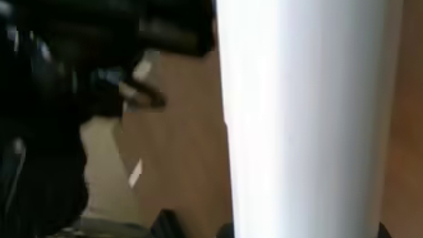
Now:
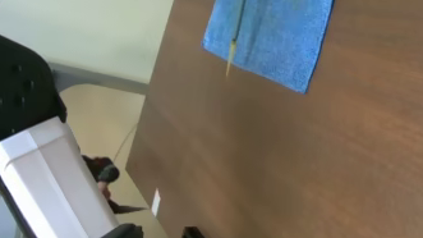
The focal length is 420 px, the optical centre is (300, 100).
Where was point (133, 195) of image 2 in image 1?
[113, 158]
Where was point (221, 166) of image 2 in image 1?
[218, 158]
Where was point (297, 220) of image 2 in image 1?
hidden
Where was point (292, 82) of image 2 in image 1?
hidden
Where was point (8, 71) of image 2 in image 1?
moved
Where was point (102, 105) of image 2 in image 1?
hidden
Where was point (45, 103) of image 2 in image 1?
moved
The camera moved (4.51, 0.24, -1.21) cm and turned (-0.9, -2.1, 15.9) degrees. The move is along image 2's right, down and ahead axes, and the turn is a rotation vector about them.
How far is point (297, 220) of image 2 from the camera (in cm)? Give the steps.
In image 1: hidden, so can't triangulate
Depth by eye ≈ 46.7 cm
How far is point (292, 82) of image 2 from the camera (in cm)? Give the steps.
In image 1: hidden, so can't triangulate
Depth by eye ≈ 51.5 cm
